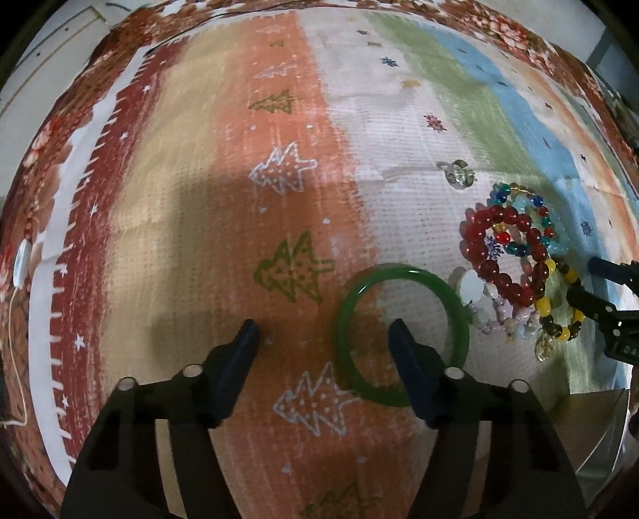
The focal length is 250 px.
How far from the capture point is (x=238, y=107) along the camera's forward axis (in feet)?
0.54

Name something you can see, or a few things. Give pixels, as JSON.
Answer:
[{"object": "green ring", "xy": [403, 279]}]

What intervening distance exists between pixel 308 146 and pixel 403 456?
7.79 inches

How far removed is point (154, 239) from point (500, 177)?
0.880 feet

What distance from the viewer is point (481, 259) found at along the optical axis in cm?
13.3

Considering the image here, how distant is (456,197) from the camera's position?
0.490ft

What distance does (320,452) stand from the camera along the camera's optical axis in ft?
0.31

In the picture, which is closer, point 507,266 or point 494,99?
point 507,266

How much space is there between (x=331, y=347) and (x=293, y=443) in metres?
0.06

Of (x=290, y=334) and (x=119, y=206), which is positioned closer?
(x=290, y=334)

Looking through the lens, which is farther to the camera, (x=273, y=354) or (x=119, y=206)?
(x=119, y=206)

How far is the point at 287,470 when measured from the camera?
91 mm

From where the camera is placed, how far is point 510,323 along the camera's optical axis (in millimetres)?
119

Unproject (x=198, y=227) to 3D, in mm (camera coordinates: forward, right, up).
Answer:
(135, -76, 22)

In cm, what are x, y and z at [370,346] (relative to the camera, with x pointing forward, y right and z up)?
(11.8, 2.4, -4.2)

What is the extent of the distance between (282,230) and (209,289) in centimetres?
5.2

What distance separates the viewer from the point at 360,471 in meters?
0.09

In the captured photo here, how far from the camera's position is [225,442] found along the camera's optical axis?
0.312 ft
